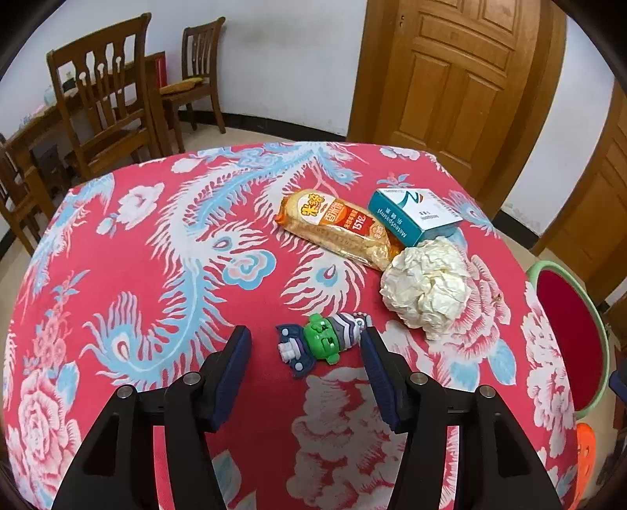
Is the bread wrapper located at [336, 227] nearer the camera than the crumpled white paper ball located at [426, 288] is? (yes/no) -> No.
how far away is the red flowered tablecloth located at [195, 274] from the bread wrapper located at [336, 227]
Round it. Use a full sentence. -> The 3D distance between the bread wrapper located at [336, 227] and the red flowered tablecloth located at [195, 274] comes to 11 cm.
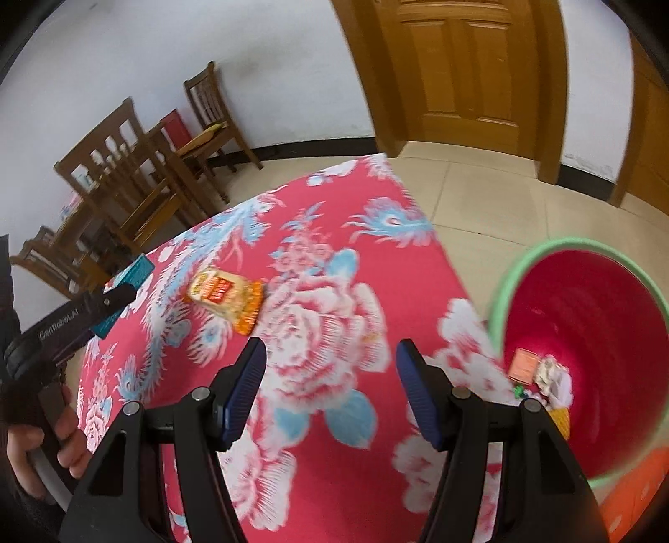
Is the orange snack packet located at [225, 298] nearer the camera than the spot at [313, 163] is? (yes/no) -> Yes.
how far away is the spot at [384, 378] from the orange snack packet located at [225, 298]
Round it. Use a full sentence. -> The 3D distance between the orange snack packet located at [225, 298] and the spot at [384, 378] comes to 15 cm.
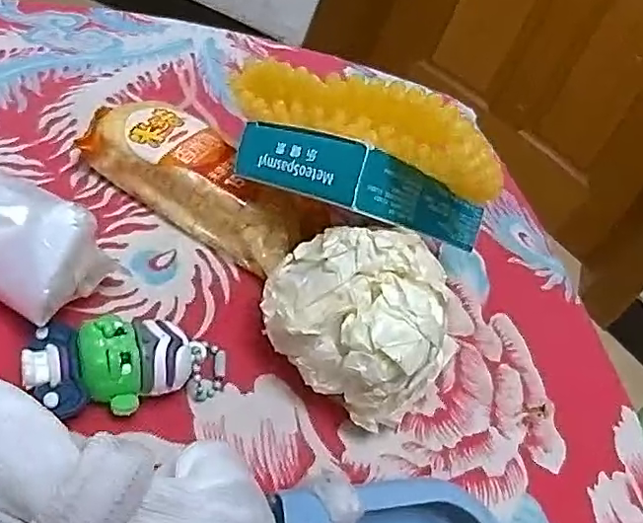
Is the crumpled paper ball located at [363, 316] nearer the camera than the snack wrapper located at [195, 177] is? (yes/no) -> Yes.
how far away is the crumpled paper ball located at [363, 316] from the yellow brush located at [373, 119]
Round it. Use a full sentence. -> The 3D distance between the yellow brush located at [373, 119] and the crumpled paper ball located at [363, 316] comes to 6 cm.
